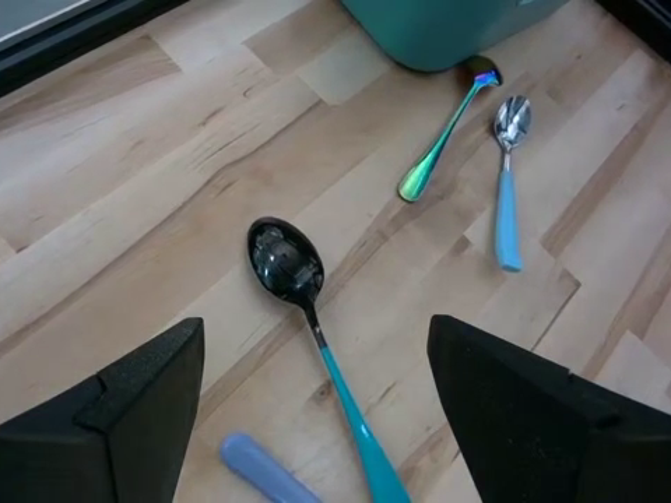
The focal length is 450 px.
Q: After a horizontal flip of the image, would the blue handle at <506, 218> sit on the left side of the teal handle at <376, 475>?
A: yes
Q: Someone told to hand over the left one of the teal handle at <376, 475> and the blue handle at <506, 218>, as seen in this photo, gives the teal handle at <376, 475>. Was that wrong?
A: no
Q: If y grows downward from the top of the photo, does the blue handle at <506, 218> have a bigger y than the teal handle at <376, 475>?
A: no
